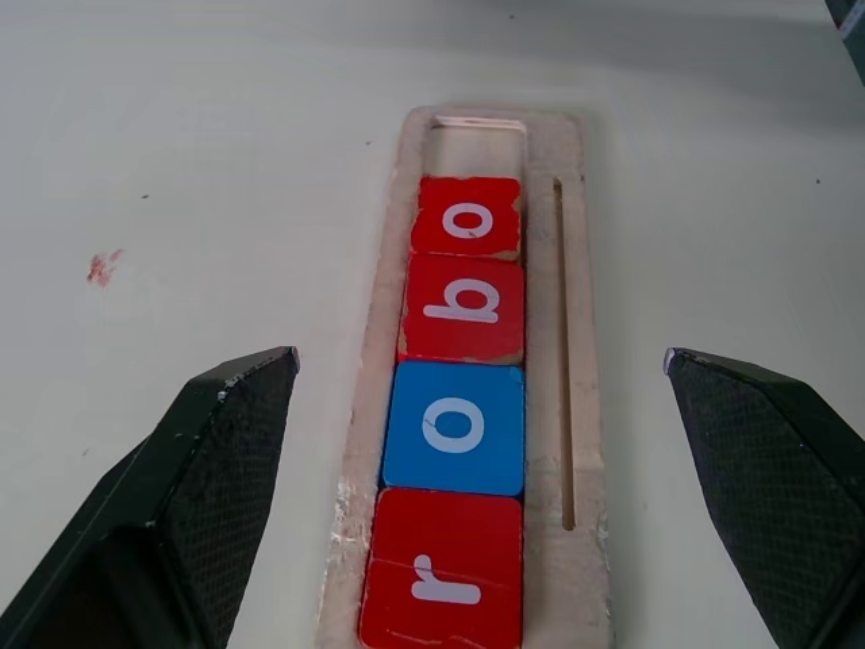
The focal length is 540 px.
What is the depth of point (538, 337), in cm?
13.7
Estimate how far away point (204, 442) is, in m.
0.066
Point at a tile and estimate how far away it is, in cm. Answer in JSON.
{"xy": [442, 587], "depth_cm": 10.3}
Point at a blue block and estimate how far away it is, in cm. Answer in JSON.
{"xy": [457, 415], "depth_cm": 12.1}
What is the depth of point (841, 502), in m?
0.061
